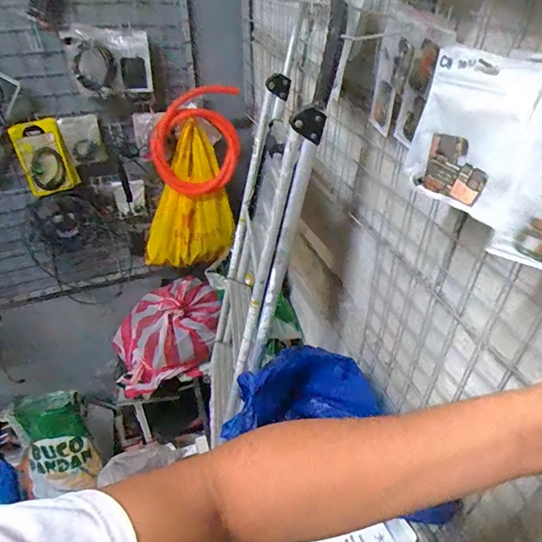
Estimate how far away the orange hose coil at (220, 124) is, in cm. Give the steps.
Endpoints: (195, 87), (194, 198)
Actual span ≈ 34.8 cm
Span in pixels = √((195 - 194)² + (198 - 87)²) = 111 px
Focal length ≈ 410 px
Depth = focal length · actual span / span in pixels = 410 · 34.8 / 111 = 128.5 cm
